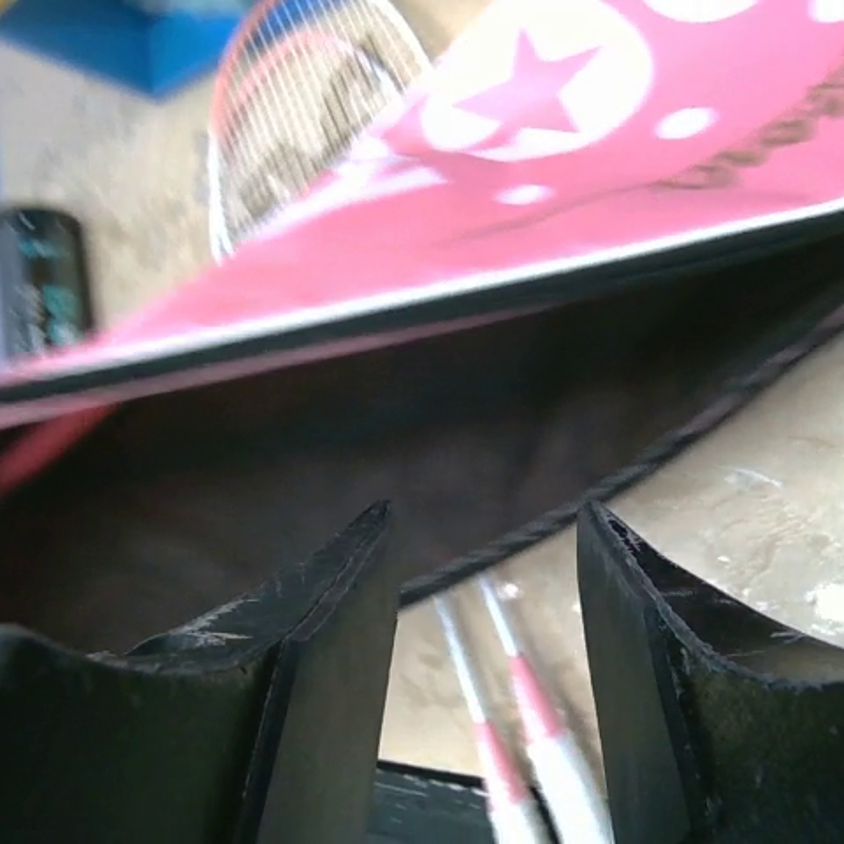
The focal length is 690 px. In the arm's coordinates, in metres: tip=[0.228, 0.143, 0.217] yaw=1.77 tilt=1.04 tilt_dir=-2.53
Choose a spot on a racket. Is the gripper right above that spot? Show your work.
Racket: at (312, 69)
Going straight down, the gripper lands at: (743, 482)
Offset right in the picture ~ -0.266 m
Offset up in the picture ~ 0.269 m
Picture right, in the arm's axes = (cos(yaw), sin(yaw)) = (cos(1.77), sin(1.77)) = (-0.198, 0.980)
Picture up, in the arm's axes = (-sin(yaw), cos(yaw)) = (-0.980, -0.198)
Move = offset right * picture right + offset up * picture up = -0.266 * (-0.198, 0.980) + 0.269 * (-0.980, -0.198) = (-0.211, -0.314) m
Target = tip + move = (0.228, 0.143) + (-0.211, -0.314) = (0.017, -0.171) m
Length of the move = sqrt((-0.211)**2 + (-0.314)**2) = 0.378 m
Lined up (within 0.02 m)? 0.378 >= 0.02, so no
